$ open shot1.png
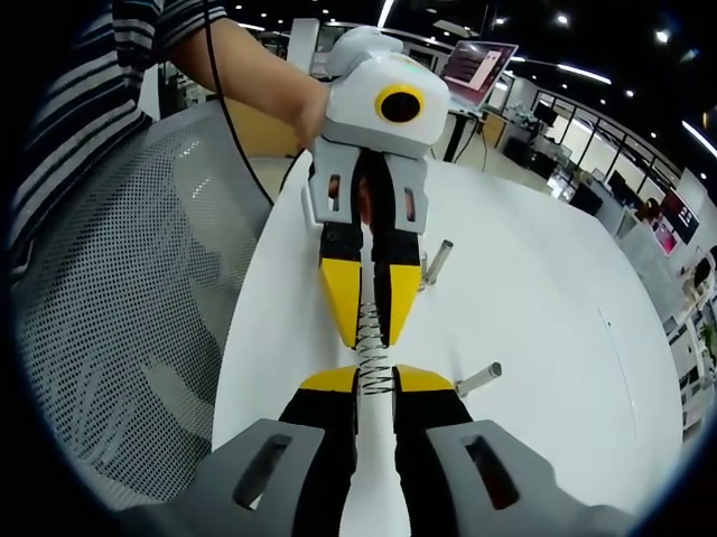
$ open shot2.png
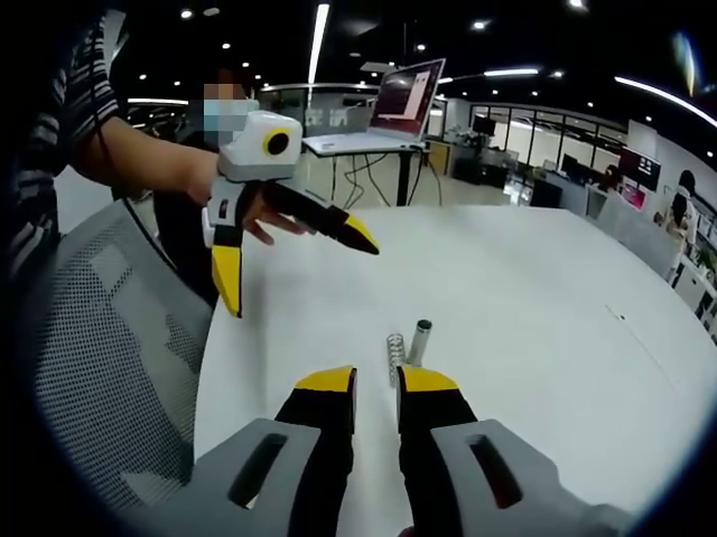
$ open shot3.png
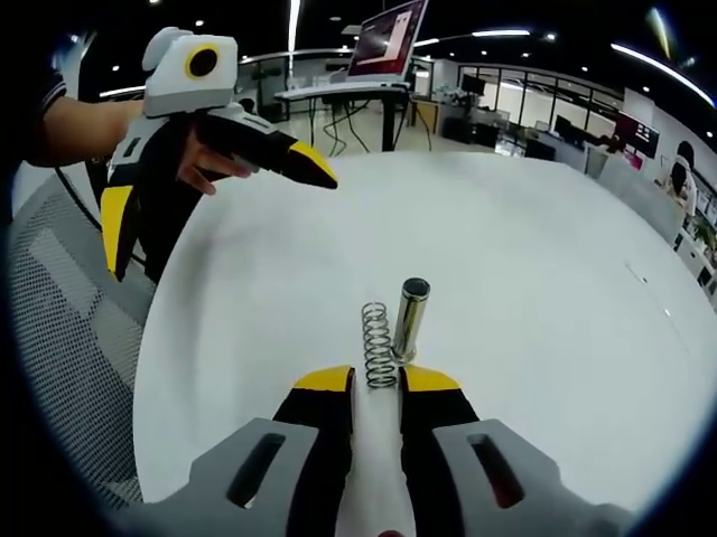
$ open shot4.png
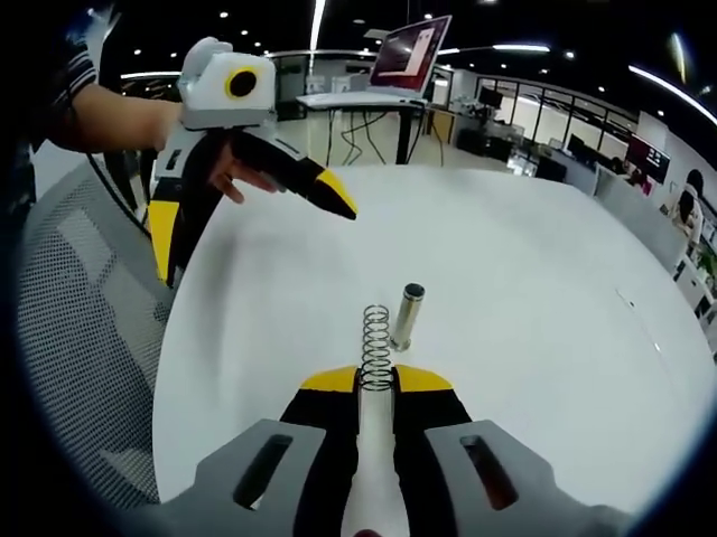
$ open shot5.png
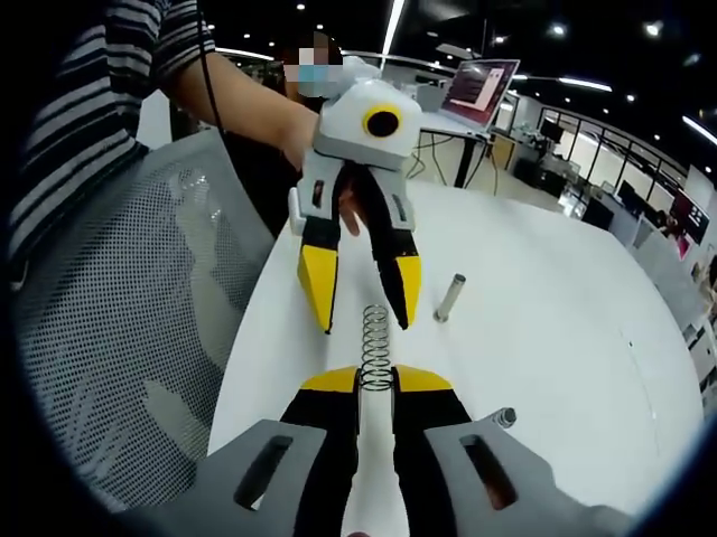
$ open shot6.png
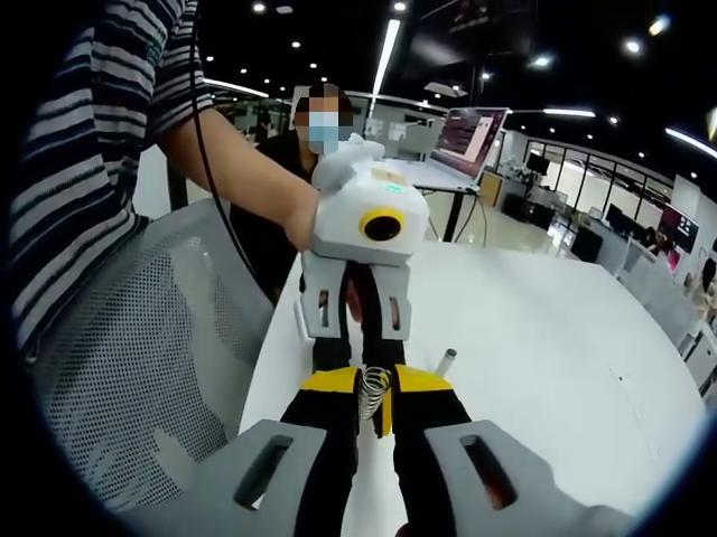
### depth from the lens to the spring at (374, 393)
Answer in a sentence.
From where the picture was taken, the spring at (374, 393) is about 116 mm away.

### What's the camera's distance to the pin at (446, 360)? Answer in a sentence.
The distance between the lens and the pin at (446, 360) is 211 mm.

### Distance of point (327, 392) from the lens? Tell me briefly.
In camera coordinates, point (327, 392) has a depth of 84 mm.

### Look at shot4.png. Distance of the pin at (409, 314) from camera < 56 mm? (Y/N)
N

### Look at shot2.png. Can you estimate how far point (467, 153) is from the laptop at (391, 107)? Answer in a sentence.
Between the laptop at (391, 107) and point (467, 153), the distance is 4732 mm.

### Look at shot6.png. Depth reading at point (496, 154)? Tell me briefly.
The camera sees point (496, 154) at a depth of 4881 mm.

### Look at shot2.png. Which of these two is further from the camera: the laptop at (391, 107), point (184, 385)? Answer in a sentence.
Between point (184, 385) and the laptop at (391, 107), the one that lies farther from the camera is the laptop at (391, 107).

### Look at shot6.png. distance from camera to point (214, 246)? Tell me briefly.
In camera coordinates, point (214, 246) has a depth of 229 mm.

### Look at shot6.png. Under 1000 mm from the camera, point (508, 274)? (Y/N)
Y

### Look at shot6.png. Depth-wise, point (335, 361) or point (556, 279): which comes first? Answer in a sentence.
Comparing point (335, 361) and point (556, 279), the smaller distance from the camera belongs to point (335, 361).

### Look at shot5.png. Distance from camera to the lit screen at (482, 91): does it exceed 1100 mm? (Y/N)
N

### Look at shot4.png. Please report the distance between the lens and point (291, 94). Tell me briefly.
Point (291, 94) has a depth from the camera of 4119 mm.

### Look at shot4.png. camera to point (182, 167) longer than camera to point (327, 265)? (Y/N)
N

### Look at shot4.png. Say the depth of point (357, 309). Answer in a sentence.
Seen from the camera, point (357, 309) lies at a depth of 191 mm.

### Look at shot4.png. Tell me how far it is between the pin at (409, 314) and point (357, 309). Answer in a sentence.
The segment joining the pin at (409, 314) and point (357, 309) has a length of 62 mm.

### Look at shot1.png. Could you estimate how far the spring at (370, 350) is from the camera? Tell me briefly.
The spring at (370, 350) sits 130 mm from the camera.

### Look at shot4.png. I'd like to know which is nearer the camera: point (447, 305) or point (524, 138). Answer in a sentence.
Of point (524, 138) and point (447, 305), the one nearer the lens is point (447, 305).

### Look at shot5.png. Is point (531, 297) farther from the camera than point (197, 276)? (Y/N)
Y

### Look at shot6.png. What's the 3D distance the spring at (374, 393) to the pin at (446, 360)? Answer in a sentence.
The Euclidean distance from the spring at (374, 393) to the pin at (446, 360) measures 123 mm.

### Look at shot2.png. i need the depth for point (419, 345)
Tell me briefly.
The camera is separated from point (419, 345) by 173 mm.

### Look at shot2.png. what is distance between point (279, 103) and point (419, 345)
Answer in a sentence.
Measured point to point, point (279, 103) and point (419, 345) are 6167 mm apart.

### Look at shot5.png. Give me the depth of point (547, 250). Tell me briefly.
The camera is separated from point (547, 250) by 389 mm.

